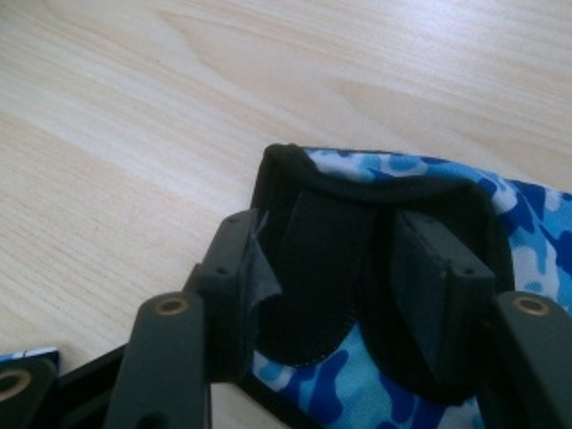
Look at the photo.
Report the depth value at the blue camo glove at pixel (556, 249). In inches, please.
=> Somewhere near 3.9 in.
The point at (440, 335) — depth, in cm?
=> Estimated at 7.0 cm.
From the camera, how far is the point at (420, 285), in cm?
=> Depth: 7.6 cm.
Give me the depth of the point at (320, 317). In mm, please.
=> 96 mm or so.
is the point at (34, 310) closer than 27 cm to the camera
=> Yes
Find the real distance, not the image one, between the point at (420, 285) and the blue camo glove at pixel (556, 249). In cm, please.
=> 5.0 cm or so.
